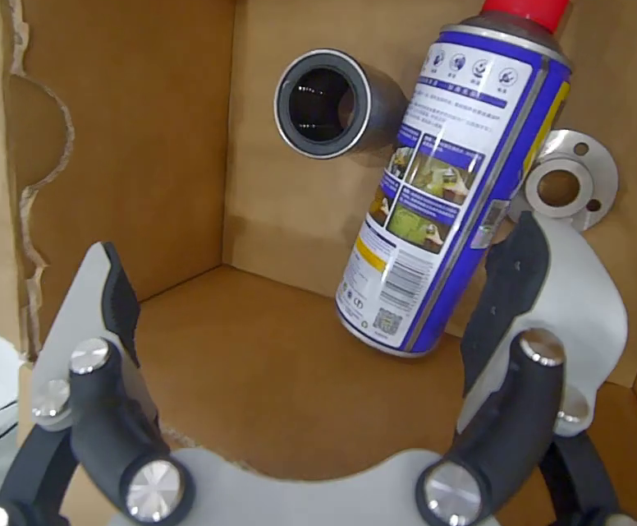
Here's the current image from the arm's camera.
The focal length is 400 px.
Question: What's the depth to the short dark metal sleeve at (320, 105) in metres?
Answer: 0.208

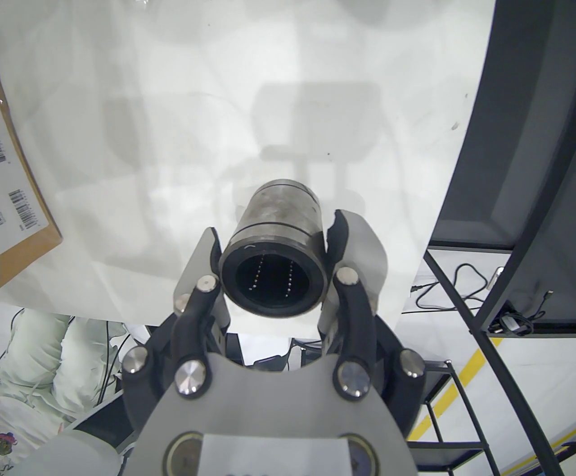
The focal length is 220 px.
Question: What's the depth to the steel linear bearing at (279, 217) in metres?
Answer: 0.093

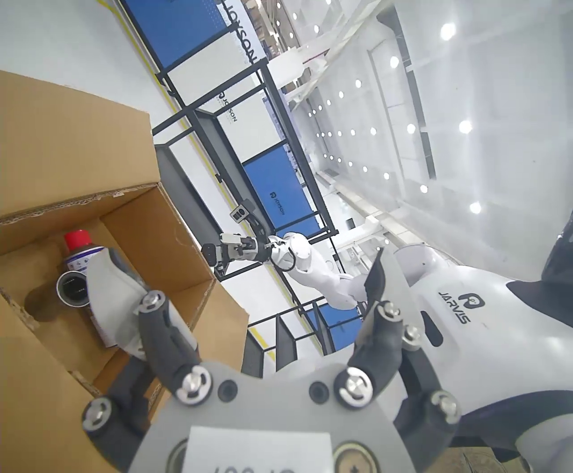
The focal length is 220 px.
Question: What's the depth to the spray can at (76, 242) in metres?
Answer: 0.292

